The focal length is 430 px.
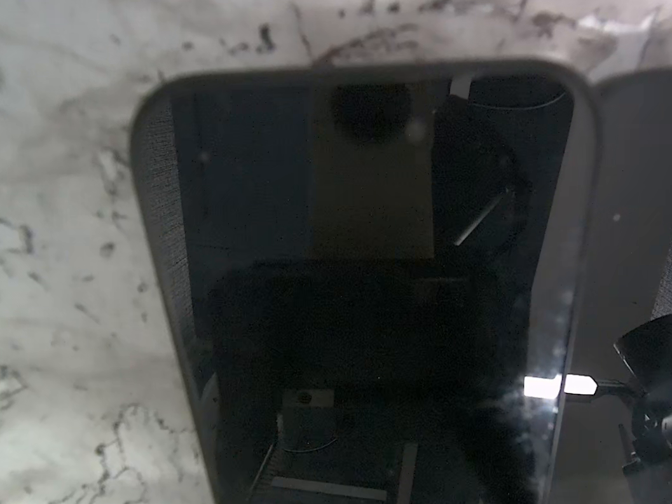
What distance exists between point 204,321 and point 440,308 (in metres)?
0.045

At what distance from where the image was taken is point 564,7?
71mm

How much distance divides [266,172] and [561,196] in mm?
51

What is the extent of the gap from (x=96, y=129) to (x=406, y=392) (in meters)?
0.068

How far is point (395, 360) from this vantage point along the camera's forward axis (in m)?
0.082

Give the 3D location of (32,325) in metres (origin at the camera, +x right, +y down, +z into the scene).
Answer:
(-0.055, 0.013, 0.082)

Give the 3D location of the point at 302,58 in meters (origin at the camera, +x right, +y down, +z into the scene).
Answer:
(-0.005, -0.027, 0.071)

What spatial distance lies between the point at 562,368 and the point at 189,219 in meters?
0.075

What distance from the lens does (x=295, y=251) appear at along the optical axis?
78 millimetres

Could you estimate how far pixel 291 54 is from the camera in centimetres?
7.0

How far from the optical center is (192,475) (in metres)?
0.093

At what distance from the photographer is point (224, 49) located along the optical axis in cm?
6.9

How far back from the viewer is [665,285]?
0.254 feet

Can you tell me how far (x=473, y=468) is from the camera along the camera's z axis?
0.278 ft

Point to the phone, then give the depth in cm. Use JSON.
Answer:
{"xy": [358, 316], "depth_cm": 8.1}
